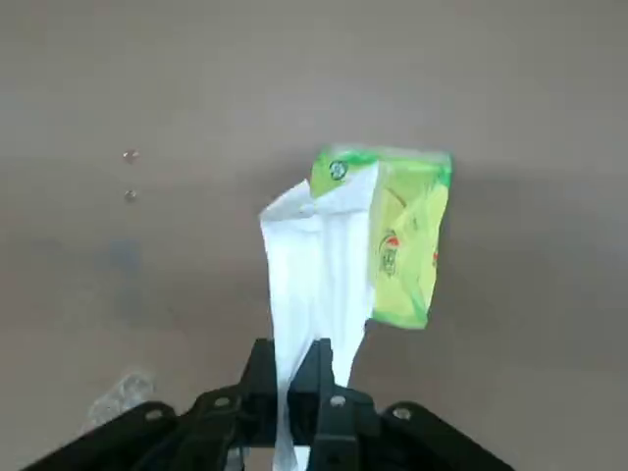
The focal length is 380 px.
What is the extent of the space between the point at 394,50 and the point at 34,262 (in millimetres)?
400

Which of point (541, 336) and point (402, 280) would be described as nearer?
point (402, 280)

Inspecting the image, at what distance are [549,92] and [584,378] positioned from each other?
0.250 meters

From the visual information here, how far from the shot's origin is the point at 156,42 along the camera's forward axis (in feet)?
1.060

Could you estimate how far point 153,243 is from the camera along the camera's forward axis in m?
0.363

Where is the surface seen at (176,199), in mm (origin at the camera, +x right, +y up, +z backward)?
(-130, 37, -350)

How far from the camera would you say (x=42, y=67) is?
1.116 ft

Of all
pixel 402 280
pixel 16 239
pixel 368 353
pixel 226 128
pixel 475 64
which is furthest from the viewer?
pixel 16 239

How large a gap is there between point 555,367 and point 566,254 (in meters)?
0.105

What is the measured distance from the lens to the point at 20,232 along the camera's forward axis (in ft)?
1.243

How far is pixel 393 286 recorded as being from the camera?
27.1 cm

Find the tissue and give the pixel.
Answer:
[322, 266]

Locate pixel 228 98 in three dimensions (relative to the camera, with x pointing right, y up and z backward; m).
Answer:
(-0.076, 0.121, -0.325)

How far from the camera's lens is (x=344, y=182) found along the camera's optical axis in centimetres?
26.8

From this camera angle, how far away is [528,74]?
0.959 ft

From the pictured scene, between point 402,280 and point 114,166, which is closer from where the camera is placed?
point 402,280

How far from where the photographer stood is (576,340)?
33.0 cm

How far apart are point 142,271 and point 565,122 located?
39.4 centimetres
